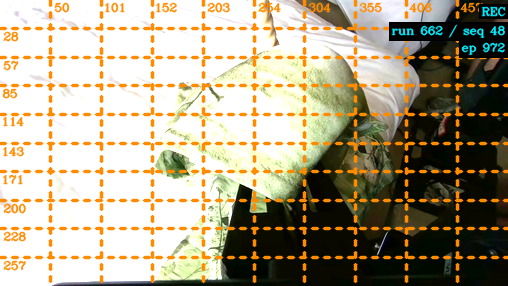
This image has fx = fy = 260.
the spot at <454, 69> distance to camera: 146.2 centimeters
